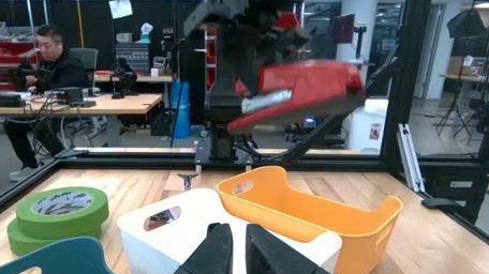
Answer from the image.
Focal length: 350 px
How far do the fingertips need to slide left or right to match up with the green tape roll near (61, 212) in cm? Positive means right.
-20.4
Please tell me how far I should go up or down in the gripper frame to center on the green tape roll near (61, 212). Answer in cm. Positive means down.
13.7
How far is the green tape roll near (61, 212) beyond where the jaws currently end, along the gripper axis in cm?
31.6
